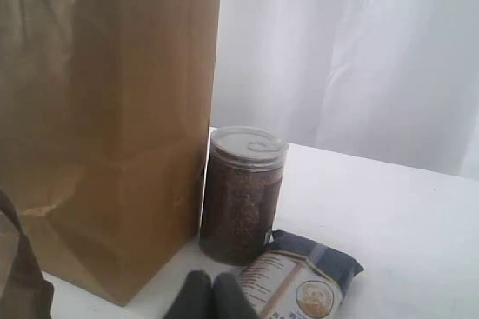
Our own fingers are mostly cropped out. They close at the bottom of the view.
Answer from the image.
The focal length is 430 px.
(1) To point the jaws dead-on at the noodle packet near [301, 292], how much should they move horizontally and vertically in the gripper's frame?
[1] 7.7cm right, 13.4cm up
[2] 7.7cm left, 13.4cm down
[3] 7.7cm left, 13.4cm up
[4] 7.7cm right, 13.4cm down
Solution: 4
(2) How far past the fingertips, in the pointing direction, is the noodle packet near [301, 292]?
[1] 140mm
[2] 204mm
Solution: 2
